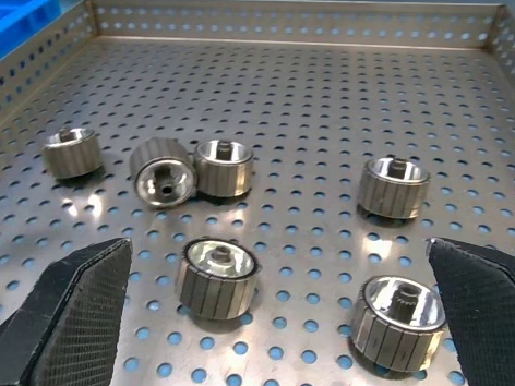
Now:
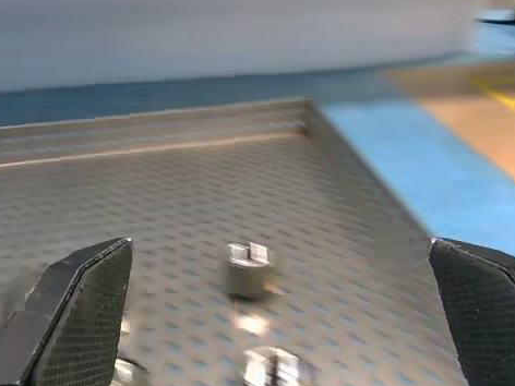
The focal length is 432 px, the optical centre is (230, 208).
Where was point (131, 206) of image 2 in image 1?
[268, 98]
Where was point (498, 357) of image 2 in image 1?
on the gripper
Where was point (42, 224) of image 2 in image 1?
[176, 100]
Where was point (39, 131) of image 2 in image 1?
[187, 6]
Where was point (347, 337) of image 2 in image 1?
hidden
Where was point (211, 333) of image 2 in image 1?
[332, 244]
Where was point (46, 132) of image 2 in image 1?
[193, 8]
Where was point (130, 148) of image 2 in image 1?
[275, 38]
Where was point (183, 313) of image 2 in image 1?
[306, 217]
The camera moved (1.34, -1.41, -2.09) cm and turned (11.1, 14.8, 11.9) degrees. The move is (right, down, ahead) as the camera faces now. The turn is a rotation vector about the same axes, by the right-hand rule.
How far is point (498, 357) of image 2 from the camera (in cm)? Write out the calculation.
In image 1: it moves with the camera, so can't triangulate
Depth by eye ~ 7.6 cm
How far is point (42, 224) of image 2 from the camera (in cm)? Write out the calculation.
In image 1: (176, 100)
Lens distortion: small
With the camera's turn undone = (176, 100) rotated by (-11.1, -14.8, -11.9) degrees = (46, 207)
Disparity in y = 207 - 224 = -17 px
Pixels from centre = 207 - 208 = -1 px
Depth = (focal length * move down - pixels from centre * move ahead) / disparity = (432 * (-1.41) - (-1) * (-2.09)) / (-17) = (-609.12 - 2.09) / (-17) = -611.21 / (-17) = 36.0 cm
